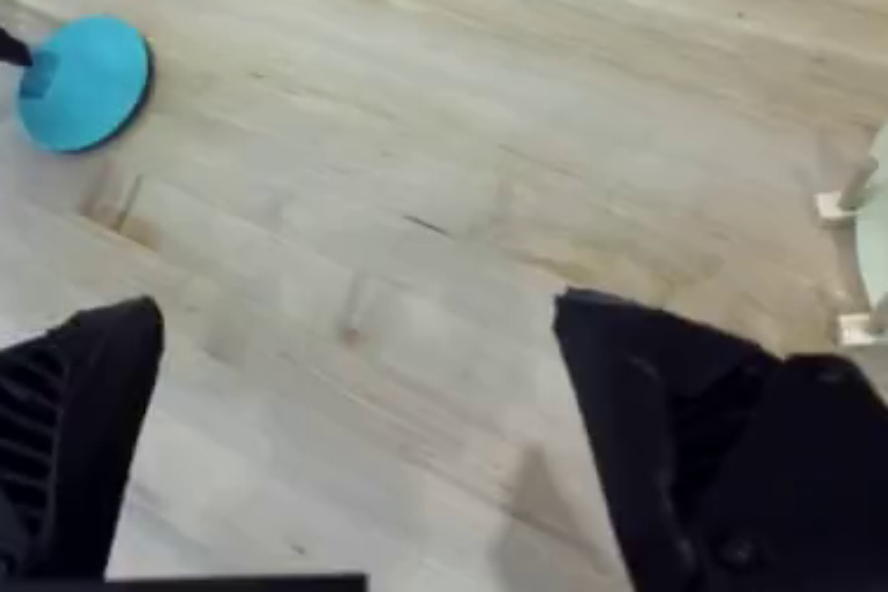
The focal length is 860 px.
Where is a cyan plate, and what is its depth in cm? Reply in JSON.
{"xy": [83, 83], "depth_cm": 66.5}
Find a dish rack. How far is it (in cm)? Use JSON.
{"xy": [863, 264], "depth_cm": 45.2}
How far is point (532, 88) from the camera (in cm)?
55.0
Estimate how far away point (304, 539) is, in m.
0.507
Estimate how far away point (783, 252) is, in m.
0.473
